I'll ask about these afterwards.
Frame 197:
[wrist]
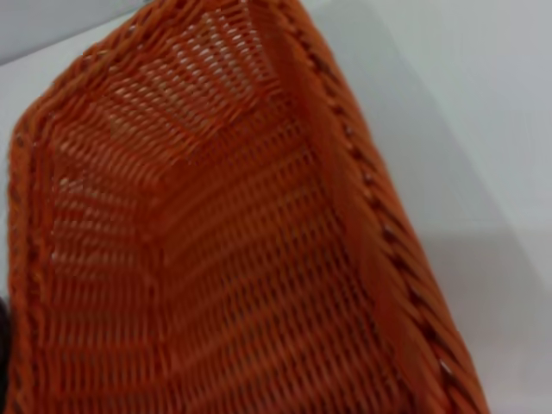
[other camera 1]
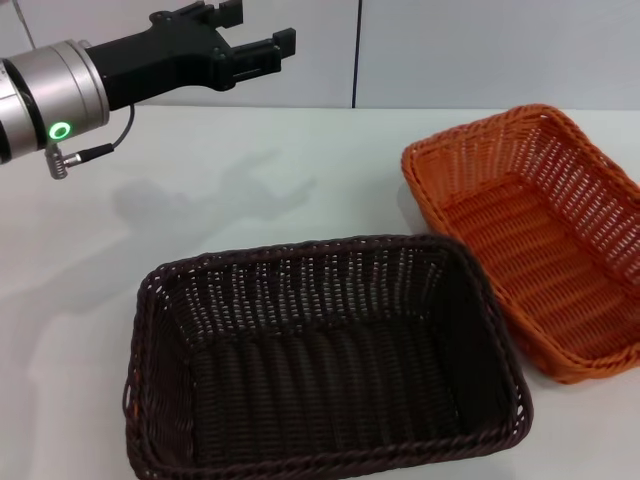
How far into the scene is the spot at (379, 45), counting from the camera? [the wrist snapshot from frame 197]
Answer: 0.344 meters
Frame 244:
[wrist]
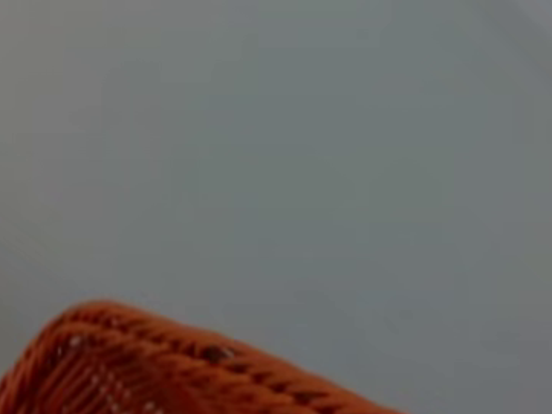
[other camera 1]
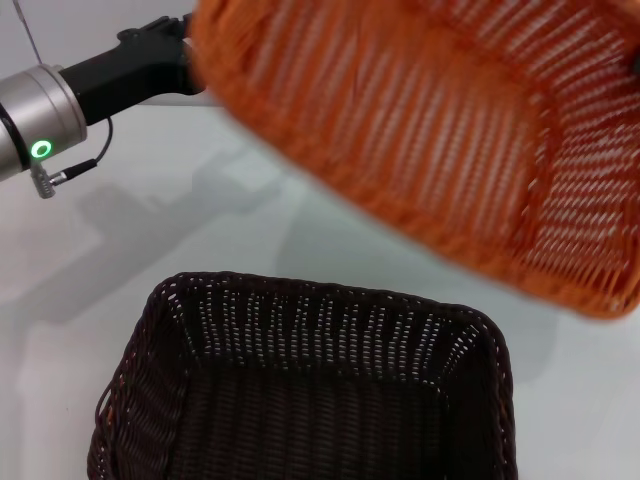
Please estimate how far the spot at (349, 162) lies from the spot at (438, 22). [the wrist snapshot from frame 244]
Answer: 0.066 meters
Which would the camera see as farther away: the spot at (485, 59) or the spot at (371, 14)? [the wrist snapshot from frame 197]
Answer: the spot at (371, 14)
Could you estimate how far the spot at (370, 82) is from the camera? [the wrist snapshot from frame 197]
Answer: 0.334 meters
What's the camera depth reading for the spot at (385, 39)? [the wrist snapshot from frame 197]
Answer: 0.344 meters
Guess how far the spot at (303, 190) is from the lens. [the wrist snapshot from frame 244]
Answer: 0.374 meters
